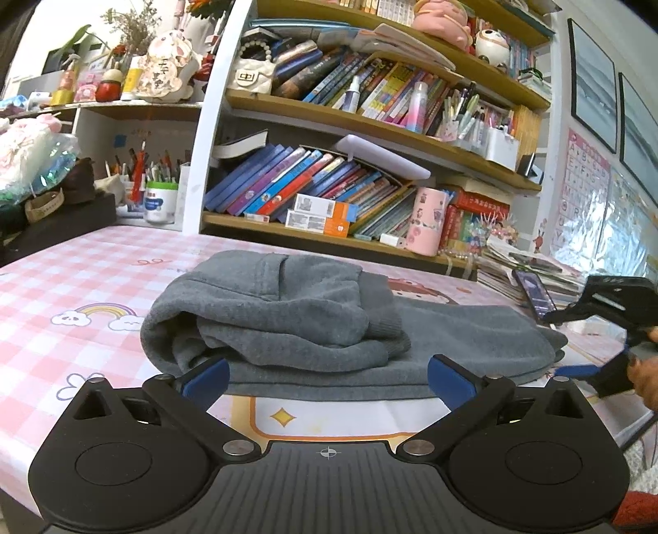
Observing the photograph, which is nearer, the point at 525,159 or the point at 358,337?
the point at 358,337

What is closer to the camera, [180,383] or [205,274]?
[180,383]

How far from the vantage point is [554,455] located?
0.150 feet

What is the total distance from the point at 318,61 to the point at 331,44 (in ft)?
0.198

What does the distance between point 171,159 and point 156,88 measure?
0.306m

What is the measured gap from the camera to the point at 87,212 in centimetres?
45.9

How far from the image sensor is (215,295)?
16.3 centimetres

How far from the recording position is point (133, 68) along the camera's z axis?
1.635 ft

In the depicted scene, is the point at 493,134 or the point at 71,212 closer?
the point at 71,212

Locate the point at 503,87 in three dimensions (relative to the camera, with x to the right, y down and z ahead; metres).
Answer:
(0.521, -0.590, 0.673)

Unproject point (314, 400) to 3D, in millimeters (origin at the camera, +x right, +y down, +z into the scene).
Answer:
(-10, 76, 192)

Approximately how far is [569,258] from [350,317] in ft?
5.265

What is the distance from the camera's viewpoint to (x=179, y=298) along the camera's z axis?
0.149 metres

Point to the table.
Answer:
(61,287)

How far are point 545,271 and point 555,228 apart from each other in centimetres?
79.3

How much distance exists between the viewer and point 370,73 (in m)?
0.650

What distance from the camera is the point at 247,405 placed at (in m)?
0.173

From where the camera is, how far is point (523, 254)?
0.694m
